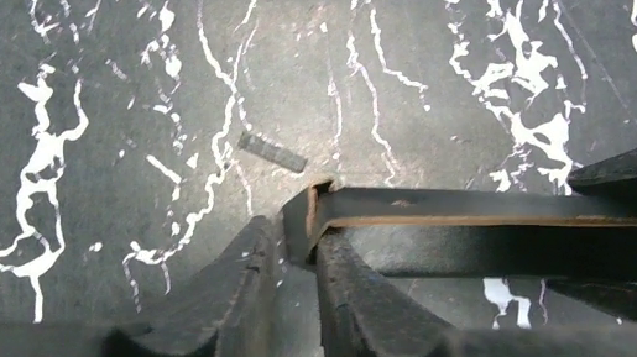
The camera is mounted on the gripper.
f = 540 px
With respect to the gripper tips, the lateral displacement of the small scrap is 18 mm to the left.
In the gripper's forward direction, the gap from the tips to the small scrap measures 73 mm.
